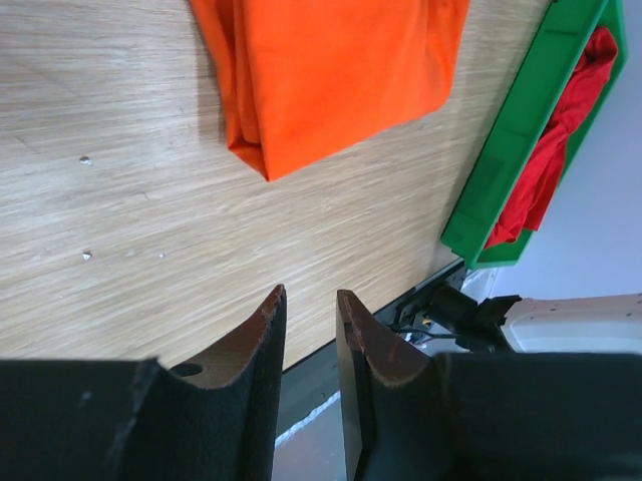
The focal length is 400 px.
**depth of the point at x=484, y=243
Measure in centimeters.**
51.6 cm.

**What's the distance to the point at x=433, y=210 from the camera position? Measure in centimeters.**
51.2 cm.

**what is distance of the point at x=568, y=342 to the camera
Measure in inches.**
17.6 in.

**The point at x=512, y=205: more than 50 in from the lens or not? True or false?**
False.

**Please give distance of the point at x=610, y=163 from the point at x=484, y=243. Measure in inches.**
13.3 in.

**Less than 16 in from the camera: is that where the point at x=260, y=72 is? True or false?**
True.

